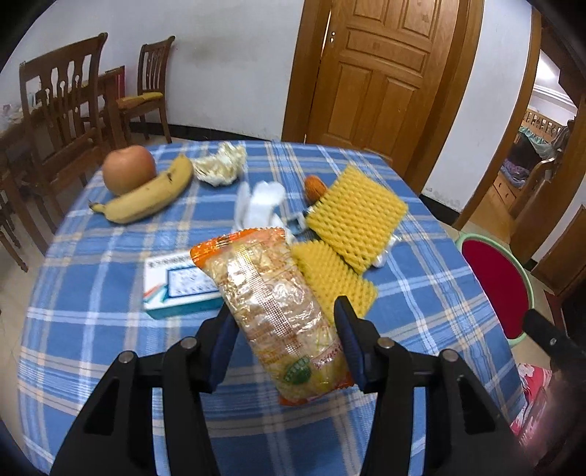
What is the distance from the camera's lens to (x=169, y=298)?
144mm

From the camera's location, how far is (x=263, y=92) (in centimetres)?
118.7

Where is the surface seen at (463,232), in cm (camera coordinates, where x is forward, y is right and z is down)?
(128.8, 126.0, -7.2)

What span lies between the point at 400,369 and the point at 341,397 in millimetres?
98

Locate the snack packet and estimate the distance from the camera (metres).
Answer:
(273, 304), 0.099 metres

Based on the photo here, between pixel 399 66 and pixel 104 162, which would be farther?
pixel 399 66

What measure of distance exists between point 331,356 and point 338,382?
0.049 ft

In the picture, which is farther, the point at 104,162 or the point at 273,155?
the point at 273,155

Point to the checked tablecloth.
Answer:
(92, 293)

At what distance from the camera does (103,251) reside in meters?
0.176

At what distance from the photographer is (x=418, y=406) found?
0.404 feet

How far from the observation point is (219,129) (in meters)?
1.472

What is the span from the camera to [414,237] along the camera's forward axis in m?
0.265

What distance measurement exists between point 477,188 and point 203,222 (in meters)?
1.567

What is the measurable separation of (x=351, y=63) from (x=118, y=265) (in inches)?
61.99

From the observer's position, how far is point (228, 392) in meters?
0.123

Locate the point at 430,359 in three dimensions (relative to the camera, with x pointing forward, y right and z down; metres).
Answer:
(0.066, 0.054, 0.045)

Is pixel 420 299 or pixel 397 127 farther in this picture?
pixel 397 127

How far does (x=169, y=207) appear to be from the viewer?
0.769 feet
